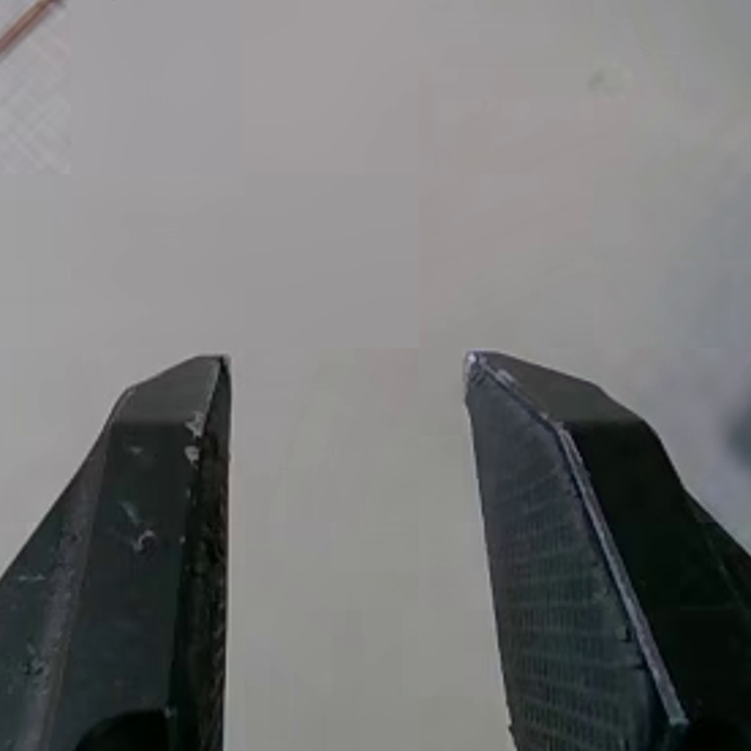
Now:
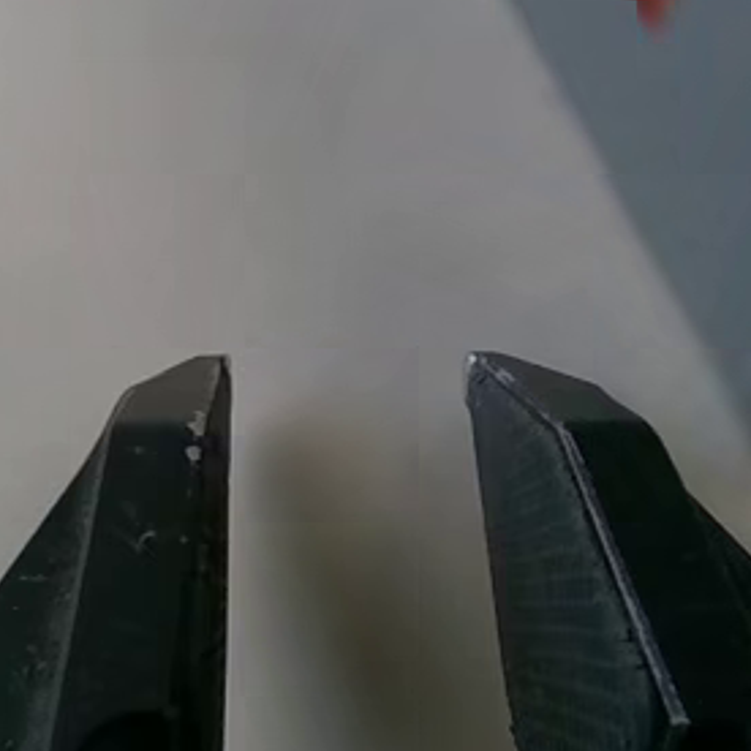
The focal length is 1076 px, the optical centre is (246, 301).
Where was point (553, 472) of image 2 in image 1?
on the gripper
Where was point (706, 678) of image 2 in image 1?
on the gripper
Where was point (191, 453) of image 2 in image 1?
on the gripper
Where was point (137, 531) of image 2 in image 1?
on the gripper
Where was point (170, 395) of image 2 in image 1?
on the gripper
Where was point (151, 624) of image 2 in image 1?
on the gripper
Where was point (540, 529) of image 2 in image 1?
on the gripper
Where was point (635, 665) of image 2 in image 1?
on the gripper
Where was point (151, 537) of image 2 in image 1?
on the gripper
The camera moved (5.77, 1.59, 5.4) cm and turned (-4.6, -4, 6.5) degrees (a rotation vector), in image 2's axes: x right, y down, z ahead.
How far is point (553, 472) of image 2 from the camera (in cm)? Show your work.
Match in image 1: it moves with the camera, so can't triangulate
Depth by eye ~ 7.3 cm
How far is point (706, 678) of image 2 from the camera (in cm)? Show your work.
Match in image 1: it moves with the camera, so can't triangulate
Depth by eye ~ 5.8 cm
